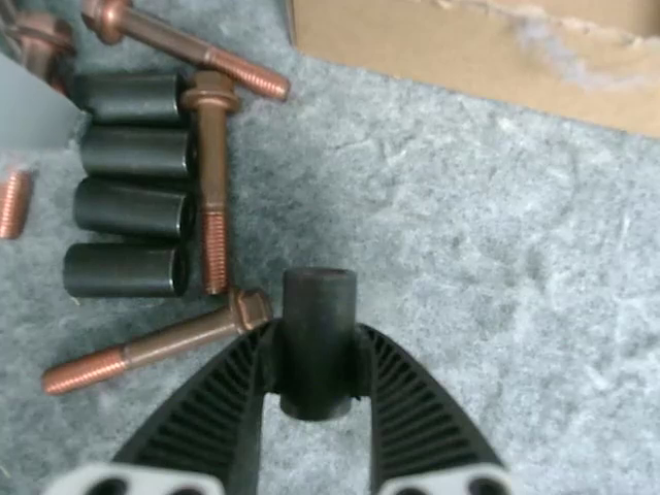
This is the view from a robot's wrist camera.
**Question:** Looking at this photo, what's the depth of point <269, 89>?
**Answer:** About 16.7 cm from the camera.

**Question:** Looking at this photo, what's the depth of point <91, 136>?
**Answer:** About 15.4 cm from the camera.

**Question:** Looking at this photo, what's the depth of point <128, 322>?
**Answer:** About 15.8 cm from the camera.

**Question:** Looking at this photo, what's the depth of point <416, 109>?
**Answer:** About 17.6 cm from the camera.

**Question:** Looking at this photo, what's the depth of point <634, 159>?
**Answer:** About 17.8 cm from the camera.

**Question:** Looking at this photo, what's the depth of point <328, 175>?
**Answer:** About 17.0 cm from the camera.

